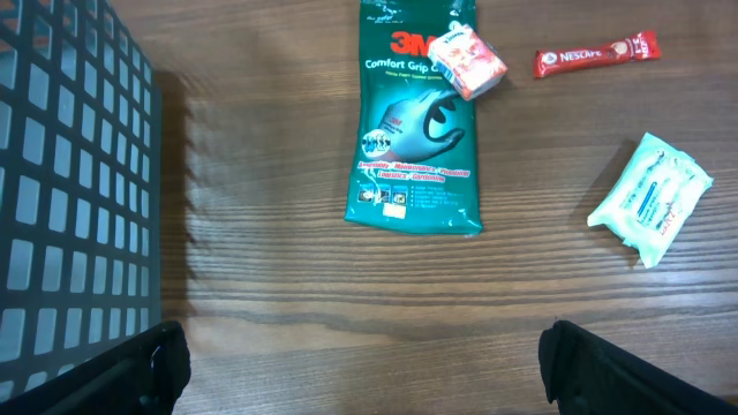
The gripper's remaining advance to be level with the grey basket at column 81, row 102 is 199 millimetres.
To line the gripper up with the grey basket, it needs to move 206 millimetres left.
